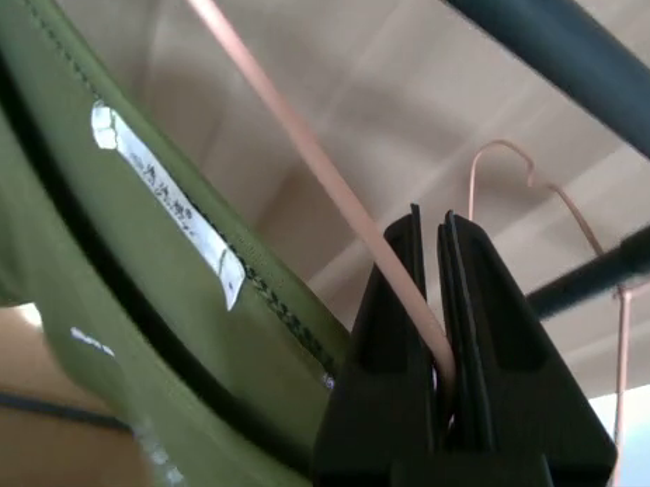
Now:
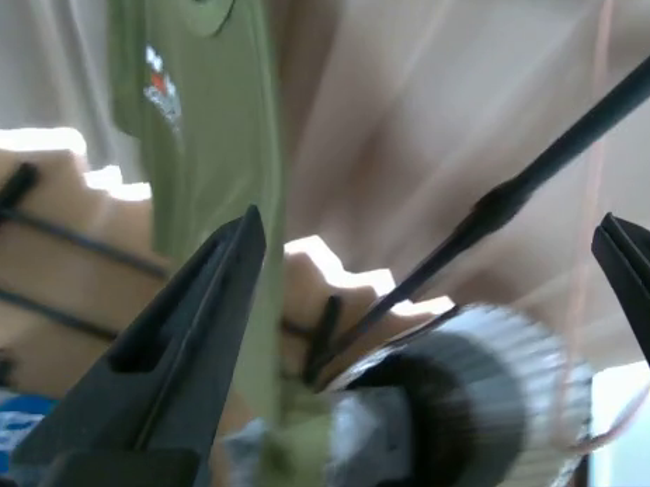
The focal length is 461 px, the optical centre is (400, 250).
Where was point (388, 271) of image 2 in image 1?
hidden
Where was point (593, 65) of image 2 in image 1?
[458, 191]
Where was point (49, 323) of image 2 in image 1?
out of view
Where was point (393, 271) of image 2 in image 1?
hidden
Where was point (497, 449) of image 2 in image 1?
out of view
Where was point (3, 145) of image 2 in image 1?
out of view
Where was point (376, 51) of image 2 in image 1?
[243, 171]
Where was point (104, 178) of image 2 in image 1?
out of view
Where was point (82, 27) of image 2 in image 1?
out of view
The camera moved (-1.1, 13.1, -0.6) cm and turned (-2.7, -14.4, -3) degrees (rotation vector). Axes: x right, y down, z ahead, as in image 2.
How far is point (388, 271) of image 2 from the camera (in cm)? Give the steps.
Same point in image 1: hidden, so can't triangulate
Depth ~ 114.8 cm
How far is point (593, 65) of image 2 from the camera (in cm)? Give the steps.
Same point in image 1: (458, 191)
Lens distortion: small
Corrected for the turn = (458, 191) rotated by (2.7, 14.4, 3) degrees = (587, 170)
Shift in y = 170 - 65 = 105 px
Pixels from centre = 170 - 250 = -80 px
Depth = (focal length * move down - pixels from centre * move ahead) / shift = (461 * 13.1 - (-80) * (-0.6)) / 105 = (6039.1 - 48) / 105 = 5991.1 / 105 = 57.1 cm
